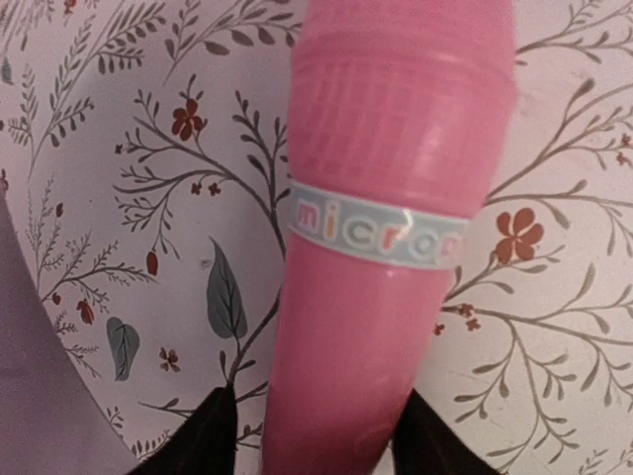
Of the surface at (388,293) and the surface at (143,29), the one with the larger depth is the surface at (143,29).
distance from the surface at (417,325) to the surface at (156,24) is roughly 13 centimetres
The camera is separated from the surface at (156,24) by 10 centimetres.
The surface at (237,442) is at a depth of 11 centimetres.
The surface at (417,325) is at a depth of 7 centimetres.
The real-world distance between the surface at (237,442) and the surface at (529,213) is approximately 13 centimetres.
